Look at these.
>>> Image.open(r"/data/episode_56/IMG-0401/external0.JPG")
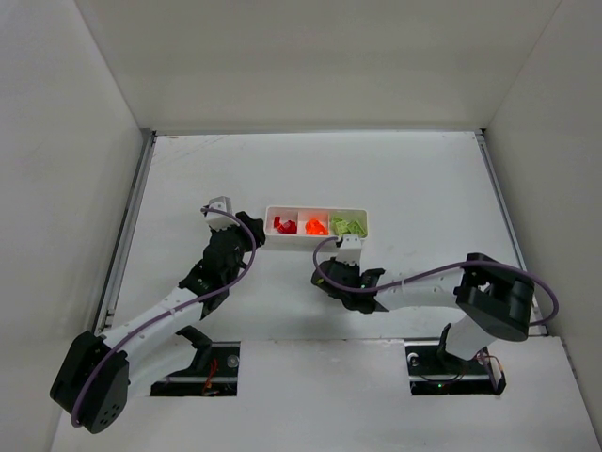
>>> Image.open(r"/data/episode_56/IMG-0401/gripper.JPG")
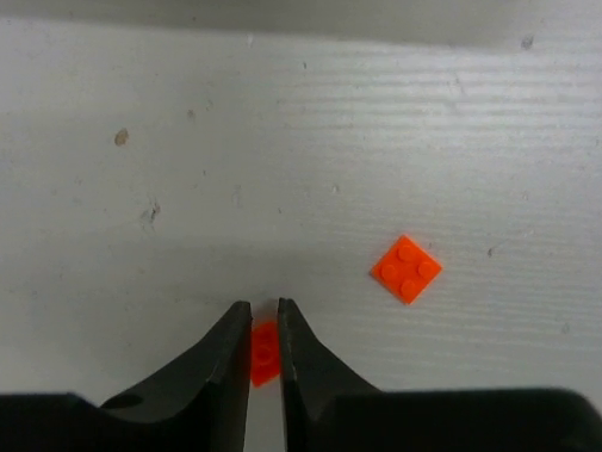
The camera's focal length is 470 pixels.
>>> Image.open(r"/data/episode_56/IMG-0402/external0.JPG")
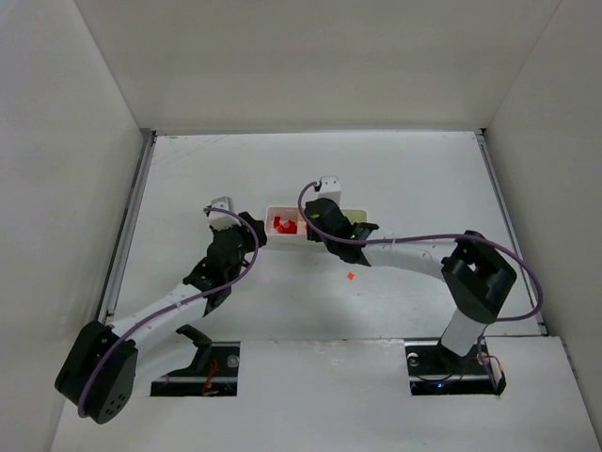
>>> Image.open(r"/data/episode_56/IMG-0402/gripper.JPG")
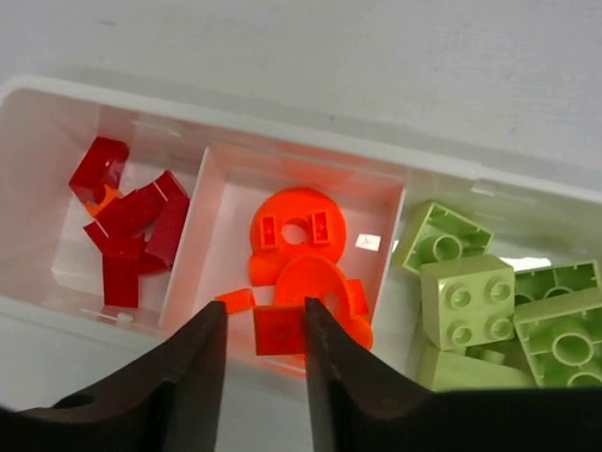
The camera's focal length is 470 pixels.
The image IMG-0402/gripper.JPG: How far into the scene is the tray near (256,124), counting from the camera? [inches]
7.3 in
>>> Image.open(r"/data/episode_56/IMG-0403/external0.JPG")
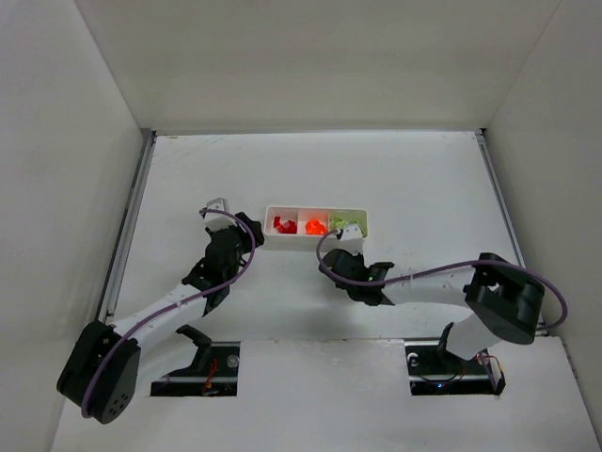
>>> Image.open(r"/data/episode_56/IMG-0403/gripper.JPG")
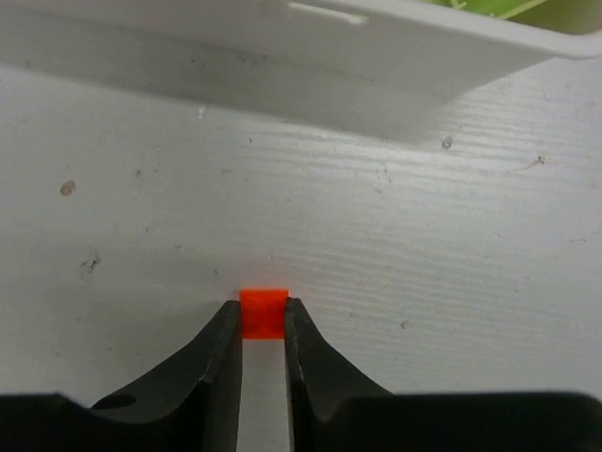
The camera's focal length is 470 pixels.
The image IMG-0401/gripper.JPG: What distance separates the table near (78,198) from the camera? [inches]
6.1 in
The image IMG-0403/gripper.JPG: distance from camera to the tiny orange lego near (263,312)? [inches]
6.1 in
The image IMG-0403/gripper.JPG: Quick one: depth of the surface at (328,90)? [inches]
6.3 in
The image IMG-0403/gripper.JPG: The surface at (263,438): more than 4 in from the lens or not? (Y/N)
Y
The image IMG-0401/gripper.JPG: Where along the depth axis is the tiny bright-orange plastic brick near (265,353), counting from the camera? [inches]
6.0 in
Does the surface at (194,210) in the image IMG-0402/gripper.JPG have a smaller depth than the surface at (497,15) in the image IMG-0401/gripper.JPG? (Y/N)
N
